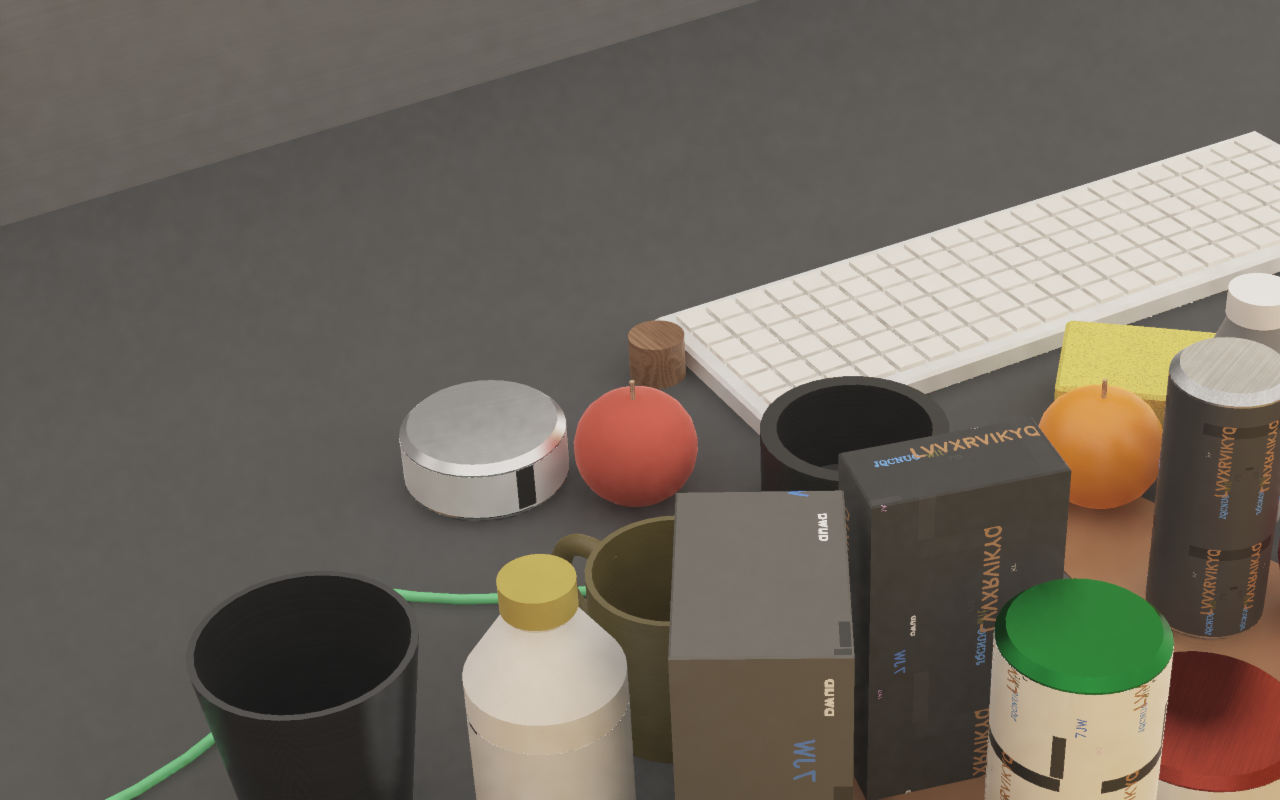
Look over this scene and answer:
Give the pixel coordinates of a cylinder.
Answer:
(657, 354)

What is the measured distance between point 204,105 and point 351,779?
688mm

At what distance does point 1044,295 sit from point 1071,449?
0.191 meters

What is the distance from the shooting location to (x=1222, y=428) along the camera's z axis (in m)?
0.916

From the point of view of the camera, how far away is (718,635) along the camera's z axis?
2.508ft

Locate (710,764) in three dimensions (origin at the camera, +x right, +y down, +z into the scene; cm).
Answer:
(2.6, 13.2, 78.2)

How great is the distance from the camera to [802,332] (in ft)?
3.902

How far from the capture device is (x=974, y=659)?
87.7cm

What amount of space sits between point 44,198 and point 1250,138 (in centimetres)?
76.5

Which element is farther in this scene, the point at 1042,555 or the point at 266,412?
the point at 266,412

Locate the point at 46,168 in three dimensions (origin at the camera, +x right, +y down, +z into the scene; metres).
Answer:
(-0.377, -0.147, 1.372)

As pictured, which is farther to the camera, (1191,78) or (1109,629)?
(1191,78)

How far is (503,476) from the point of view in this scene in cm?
106.7

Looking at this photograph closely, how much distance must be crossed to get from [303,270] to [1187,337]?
0.524 metres

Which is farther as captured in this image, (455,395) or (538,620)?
(455,395)

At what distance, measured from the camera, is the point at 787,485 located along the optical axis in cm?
103.6

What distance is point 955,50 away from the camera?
5.015 ft

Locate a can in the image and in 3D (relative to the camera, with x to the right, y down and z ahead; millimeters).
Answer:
[484, 450], at (-77, 25, 1076)

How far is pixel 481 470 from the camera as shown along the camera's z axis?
1.065 meters
